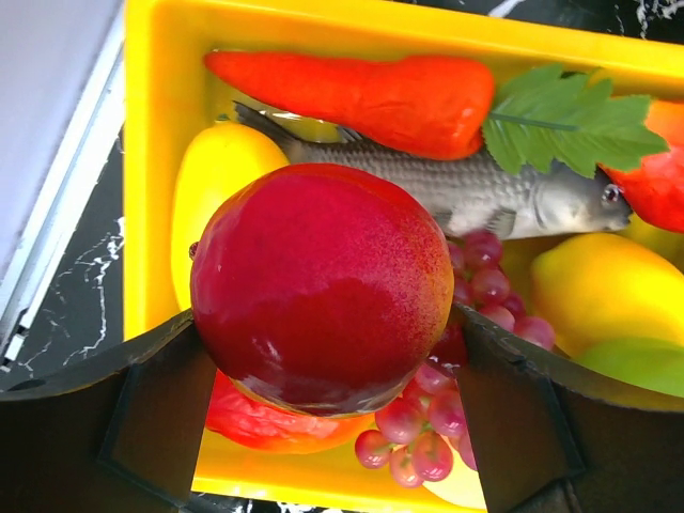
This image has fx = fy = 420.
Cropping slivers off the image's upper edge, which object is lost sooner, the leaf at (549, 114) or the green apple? the leaf
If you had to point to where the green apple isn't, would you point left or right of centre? left
